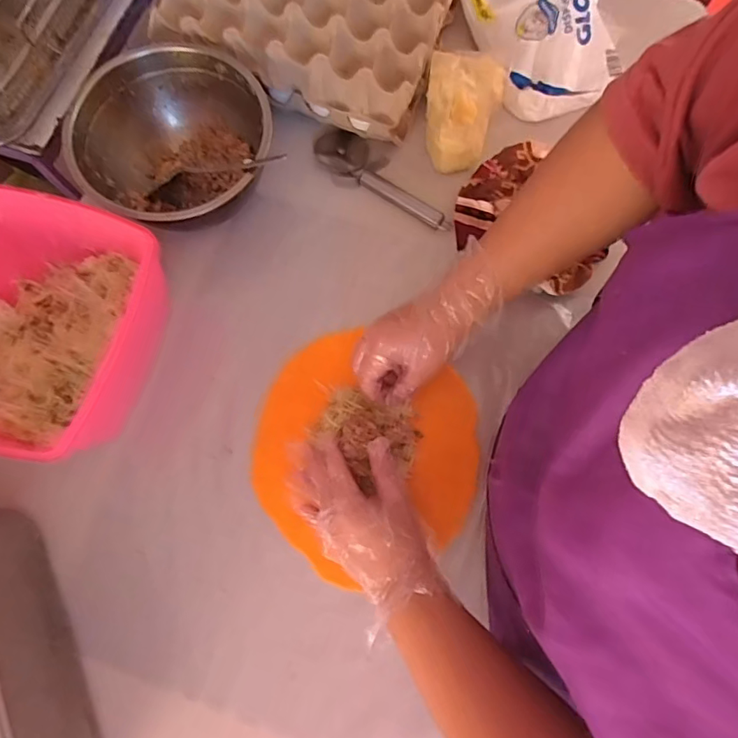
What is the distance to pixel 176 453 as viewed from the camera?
0.49 metres

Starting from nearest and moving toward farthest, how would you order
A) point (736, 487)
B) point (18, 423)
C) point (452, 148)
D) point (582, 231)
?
point (736, 487), point (582, 231), point (18, 423), point (452, 148)

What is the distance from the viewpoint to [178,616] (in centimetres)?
46.6

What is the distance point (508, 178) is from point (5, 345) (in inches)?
21.56

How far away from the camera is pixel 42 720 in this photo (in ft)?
1.19

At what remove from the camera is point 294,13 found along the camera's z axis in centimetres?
51.1

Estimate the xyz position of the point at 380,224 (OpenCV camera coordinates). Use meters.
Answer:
(0.013, -0.164, 0.559)

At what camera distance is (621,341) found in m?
0.23

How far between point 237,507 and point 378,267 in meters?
0.29

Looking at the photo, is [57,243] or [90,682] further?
[57,243]

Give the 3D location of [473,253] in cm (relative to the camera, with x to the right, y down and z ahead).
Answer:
(8.8, -9.7, 41.6)

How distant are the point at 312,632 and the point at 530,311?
37.7 cm

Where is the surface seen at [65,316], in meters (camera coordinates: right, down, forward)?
(-0.297, -0.052, 0.486)

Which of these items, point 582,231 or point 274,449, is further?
point 274,449

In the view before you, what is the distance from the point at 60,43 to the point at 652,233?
61.4 centimetres

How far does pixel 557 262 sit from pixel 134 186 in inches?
17.68

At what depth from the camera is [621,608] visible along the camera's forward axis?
7.00 inches

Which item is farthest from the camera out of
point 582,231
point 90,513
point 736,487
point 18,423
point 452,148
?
point 452,148

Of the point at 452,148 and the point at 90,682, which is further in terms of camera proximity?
the point at 452,148

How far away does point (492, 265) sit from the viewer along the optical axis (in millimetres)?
398

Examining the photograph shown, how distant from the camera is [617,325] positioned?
9.37 inches

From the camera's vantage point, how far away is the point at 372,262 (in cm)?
55.7

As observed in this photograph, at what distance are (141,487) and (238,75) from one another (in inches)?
16.59
